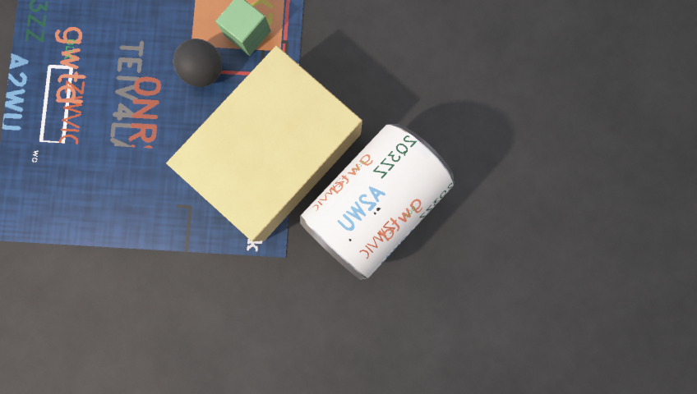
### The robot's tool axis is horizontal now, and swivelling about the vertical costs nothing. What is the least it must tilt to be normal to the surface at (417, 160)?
87°

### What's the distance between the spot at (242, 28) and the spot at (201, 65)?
0.047m

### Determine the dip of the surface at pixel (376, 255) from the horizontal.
50°

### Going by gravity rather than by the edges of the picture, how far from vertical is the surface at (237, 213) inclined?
90°

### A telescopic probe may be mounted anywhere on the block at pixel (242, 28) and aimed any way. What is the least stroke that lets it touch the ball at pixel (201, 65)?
0.016m

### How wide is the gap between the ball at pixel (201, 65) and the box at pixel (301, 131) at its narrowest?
0.033m

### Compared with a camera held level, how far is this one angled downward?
85°

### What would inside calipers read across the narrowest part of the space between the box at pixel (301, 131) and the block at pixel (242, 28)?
0.032m

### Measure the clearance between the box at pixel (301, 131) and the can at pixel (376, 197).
0.013m

